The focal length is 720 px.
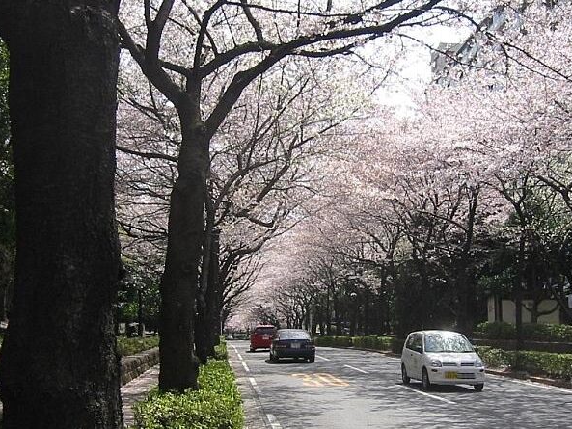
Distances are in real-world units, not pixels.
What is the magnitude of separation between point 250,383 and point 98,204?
18121mm

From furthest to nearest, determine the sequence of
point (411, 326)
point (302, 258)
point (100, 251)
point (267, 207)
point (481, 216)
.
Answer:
point (302, 258)
point (411, 326)
point (481, 216)
point (267, 207)
point (100, 251)

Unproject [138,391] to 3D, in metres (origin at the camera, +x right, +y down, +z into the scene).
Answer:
(-3.39, 4.08, 16.72)

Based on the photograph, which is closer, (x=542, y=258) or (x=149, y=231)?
(x=149, y=231)

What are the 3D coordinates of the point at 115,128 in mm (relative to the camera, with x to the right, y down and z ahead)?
(-974, -490, 4161)

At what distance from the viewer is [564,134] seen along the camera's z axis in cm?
1735

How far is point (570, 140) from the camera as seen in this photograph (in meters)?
18.1

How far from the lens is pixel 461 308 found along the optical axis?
29139 millimetres

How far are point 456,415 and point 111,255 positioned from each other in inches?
433

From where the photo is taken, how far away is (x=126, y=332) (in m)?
45.6

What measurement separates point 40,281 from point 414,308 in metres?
36.2

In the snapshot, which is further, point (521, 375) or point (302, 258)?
point (302, 258)

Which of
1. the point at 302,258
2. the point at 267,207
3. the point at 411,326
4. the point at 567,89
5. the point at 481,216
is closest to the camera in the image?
the point at 567,89

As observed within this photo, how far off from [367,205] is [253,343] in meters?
18.4

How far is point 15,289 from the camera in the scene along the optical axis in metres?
3.81

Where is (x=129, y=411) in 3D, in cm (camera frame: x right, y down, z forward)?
(-265, 334, 1236)

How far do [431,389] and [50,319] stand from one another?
53.0 feet

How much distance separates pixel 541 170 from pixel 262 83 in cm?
914

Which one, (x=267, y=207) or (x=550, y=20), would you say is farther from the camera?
(x=267, y=207)

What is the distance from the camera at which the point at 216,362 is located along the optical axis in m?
17.2

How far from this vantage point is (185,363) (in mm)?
9769

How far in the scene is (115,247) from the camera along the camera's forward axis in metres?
3.94

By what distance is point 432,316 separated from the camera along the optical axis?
40568 millimetres
